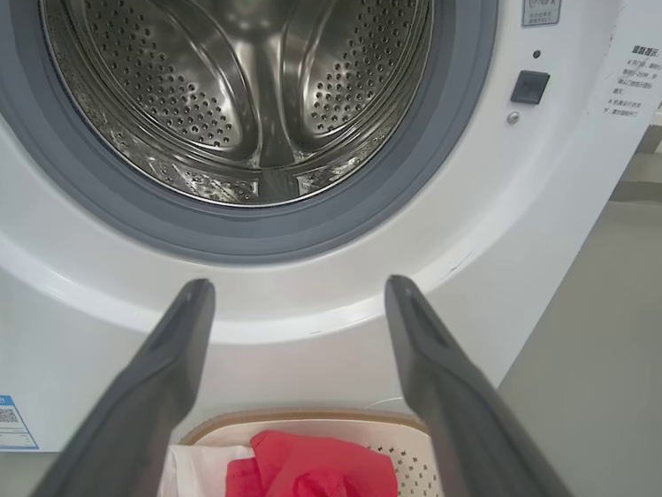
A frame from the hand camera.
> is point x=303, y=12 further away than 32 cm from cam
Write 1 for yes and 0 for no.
1
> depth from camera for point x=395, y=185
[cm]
35.1
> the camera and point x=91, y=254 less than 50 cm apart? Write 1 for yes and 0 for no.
1
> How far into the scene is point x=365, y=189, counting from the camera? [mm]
362
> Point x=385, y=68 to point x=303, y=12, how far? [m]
0.140
